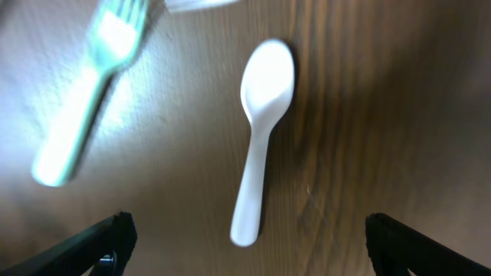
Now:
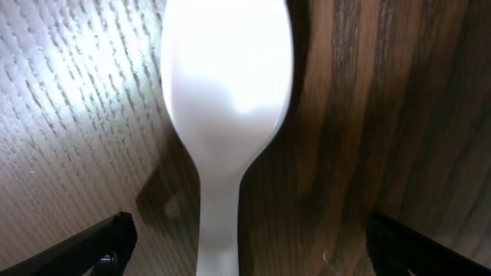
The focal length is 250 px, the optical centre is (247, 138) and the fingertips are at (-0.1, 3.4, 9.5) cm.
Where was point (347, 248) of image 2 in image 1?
[320, 182]
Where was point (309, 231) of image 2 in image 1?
[300, 172]
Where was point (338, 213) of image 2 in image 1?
[315, 159]
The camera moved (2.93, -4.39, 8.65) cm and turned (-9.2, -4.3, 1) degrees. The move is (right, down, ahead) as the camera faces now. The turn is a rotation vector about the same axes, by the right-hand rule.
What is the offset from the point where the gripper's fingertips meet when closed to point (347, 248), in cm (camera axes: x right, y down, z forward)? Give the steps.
Same point in image 1: (320, 182)
Lens distortion: small
Corrected for the turn = (320, 182) rotated by (9.2, 4.3, -1) degrees = (340, 141)
Disparity in y = 141 - 248 = -107 px
Pixels from centre = 141 - 138 = 3 px
Depth = (focal length * move down - pixels from centre * move ahead) / disparity = (250 * (-4.39) - 3 * 8.65) / (-107) = (-1097.5 - 25.95) / (-107) = -1123.45 / (-107) = 10.5 cm
Right of the camera = (x - centre x) * depth / focal length = (347 - 247) * 10.5 / 250 = 4.2 cm
Down from the camera = (y - centre y) * depth / focal length = (248 - 138) * 10.5 / 250 = 4.6 cm
From the fingertips = (right, down, depth) - fingertips = (4.2, 4.6, 10.5) - (-0.1, 3.4, 9.5) = (4.3, 1.2, 1.0) cm
Would closing now pinch that exact spot? maybe
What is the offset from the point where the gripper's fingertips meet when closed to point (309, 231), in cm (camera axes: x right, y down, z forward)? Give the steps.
Same point in image 1: (300, 172)
Lens distortion: small
Corrected for the turn = (300, 172) rotated by (9.2, 4.3, -1) degrees = (320, 131)
Disparity in y = 131 - 231 = -100 px
Pixels from centre = 131 - 138 = -7 px
Depth = (focal length * move down - pixels from centre * move ahead) / disparity = (250 * (-4.39) - (-7) * 8.65) / (-100) = (-1097.5 - (-60.55)) / (-100) = -1036.95 / (-100) = 10.4 cm
Right of the camera = (x - centre x) * depth / focal length = (309 - 247) * 10.4 / 250 = 2.6 cm
Down from the camera = (y - centre y) * depth / focal length = (231 - 138) * 10.4 / 250 = 3.9 cm
From the fingertips = (right, down, depth) - fingertips = (2.6, 3.9, 10.4) - (-0.1, 3.4, 9.5) = (2.7, 0.5, 0.9) cm
Would closing now pinch that exact spot? maybe
